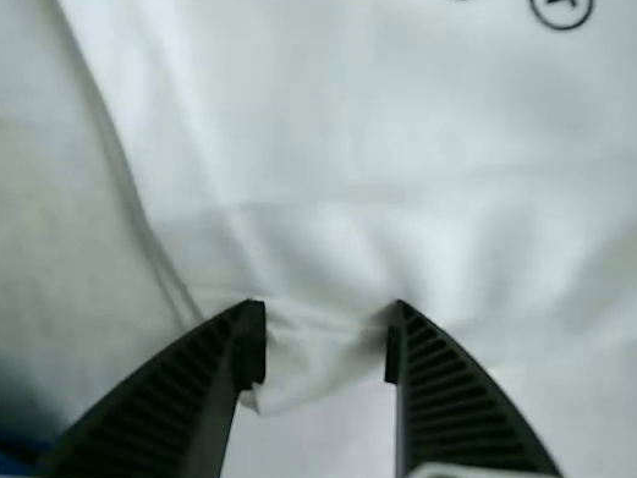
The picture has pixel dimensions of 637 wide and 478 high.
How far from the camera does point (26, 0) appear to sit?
101 millimetres

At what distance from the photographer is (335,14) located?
106mm

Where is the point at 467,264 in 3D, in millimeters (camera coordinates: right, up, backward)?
(33, -6, -125)

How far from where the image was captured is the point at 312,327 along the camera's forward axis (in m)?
0.126

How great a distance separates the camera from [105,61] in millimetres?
103

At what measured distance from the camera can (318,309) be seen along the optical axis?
126 mm

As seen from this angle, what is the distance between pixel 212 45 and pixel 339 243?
4.7 centimetres

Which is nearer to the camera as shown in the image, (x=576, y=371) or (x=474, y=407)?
(x=474, y=407)

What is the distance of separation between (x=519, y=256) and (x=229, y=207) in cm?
6.5

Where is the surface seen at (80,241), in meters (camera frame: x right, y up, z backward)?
(-0.051, -0.001, -0.117)

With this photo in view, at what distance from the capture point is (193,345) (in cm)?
10.7

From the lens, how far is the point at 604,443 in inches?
5.36

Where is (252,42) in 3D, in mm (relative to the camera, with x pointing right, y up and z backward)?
(-13, 38, -105)

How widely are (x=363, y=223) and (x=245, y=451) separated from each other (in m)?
0.064

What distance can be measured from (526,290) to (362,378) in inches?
1.65

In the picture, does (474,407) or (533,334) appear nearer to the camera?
(474,407)

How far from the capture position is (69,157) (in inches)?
4.36

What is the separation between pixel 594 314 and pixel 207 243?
8.7cm

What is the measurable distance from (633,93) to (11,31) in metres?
0.125

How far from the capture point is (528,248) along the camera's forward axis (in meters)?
0.127
